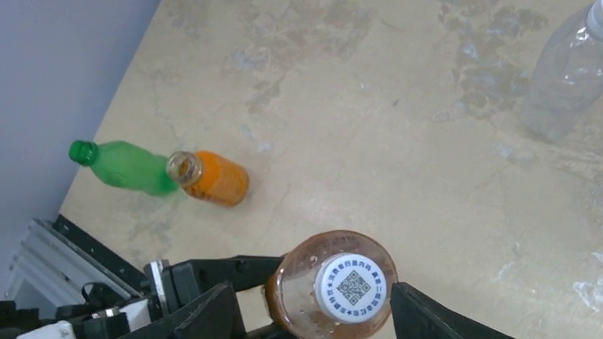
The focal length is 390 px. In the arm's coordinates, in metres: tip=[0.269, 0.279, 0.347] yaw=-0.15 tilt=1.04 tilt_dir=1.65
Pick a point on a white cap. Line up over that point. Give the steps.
White cap: pixel (349, 286)
Going straight down, the gripper lands at: (331, 293)
Offset right in the image ~ 0.007 m
Offset up in the image ~ 0.003 m
Image right, in the arm's axes = (cos(yaw), sin(yaw)) = (cos(-0.15), sin(-0.15)) = (0.989, -0.149)
Image up, in the arm's axes = (-sin(yaw), cos(yaw)) = (0.149, 0.989)
Move = offset right * image right + offset up * image up = 0.007 * (0.989, -0.149) + 0.003 * (0.149, 0.989) = (0.007, 0.002) m
New position = tip + move = (0.269, 0.279) + (0.007, 0.002) = (0.276, 0.281) m
Distance to move = sqrt(0.007**2 + 0.002**2) = 0.007 m
Lined up already (within 0.02 m)? 0.007 < 0.02, so yes
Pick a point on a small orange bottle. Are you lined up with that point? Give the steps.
Small orange bottle: pixel (209, 176)
Going straight down, the gripper lands at: (331, 293)
Offset right in the image ~ -0.226 m
Offset up in the image ~ 0.144 m
Image right, in the arm's axes = (cos(yaw), sin(yaw)) = (cos(-0.15), sin(-0.15)) = (0.989, -0.149)
Image up, in the arm's axes = (-sin(yaw), cos(yaw)) = (0.149, 0.989)
Move = offset right * image right + offset up * image up = -0.226 * (0.989, -0.149) + 0.144 * (0.149, 0.989) = (-0.202, 0.176) m
New position = tip + move = (0.269, 0.279) + (-0.202, 0.176) = (0.067, 0.455) m
Distance to move = sqrt((-0.202)**2 + 0.176**2) = 0.268 m
Lined up (within 0.02 m)? 0.268 >= 0.02, so no
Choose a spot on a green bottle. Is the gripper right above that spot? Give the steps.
Green bottle: pixel (125, 165)
Going straight down, the gripper lands at: (331, 293)
Offset right in the image ~ -0.343 m
Offset up in the image ~ 0.166 m
Image right, in the arm's axes = (cos(yaw), sin(yaw)) = (cos(-0.15), sin(-0.15)) = (0.989, -0.149)
Image up, in the arm's axes = (-sin(yaw), cos(yaw)) = (0.149, 0.989)
Move = offset right * image right + offset up * image up = -0.343 * (0.989, -0.149) + 0.166 * (0.149, 0.989) = (-0.314, 0.215) m
New position = tip + move = (0.269, 0.279) + (-0.314, 0.215) = (-0.045, 0.494) m
Distance to move = sqrt((-0.314)**2 + 0.215**2) = 0.381 m
Lined up (within 0.02 m)? 0.381 >= 0.02, so no
